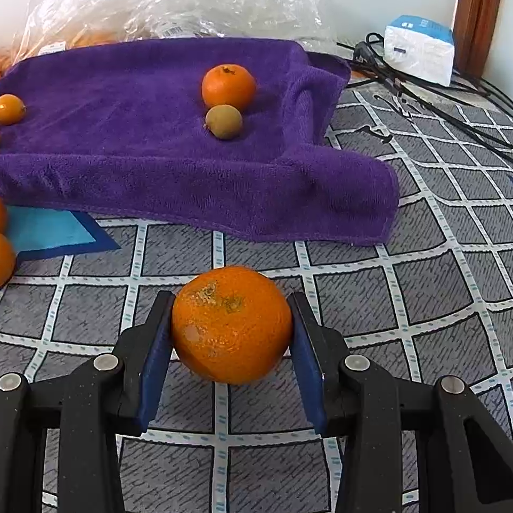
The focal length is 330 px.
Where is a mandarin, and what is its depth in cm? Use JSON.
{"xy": [229, 85], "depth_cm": 22.6}
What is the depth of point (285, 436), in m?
0.105
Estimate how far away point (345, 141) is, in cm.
22.3
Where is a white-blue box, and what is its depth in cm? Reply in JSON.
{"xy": [420, 48], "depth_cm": 29.7}
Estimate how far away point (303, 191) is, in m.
0.154
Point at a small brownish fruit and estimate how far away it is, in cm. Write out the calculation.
Position in the image: (225, 120)
Opposite edges: (204, 122), (242, 122)
Span in pixels = 242 - 204 = 38 px
Actual span ≈ 2.6 cm
Depth = focal length × actual span / span in pixels = 330 × 2.6 / 38 = 22.6 cm
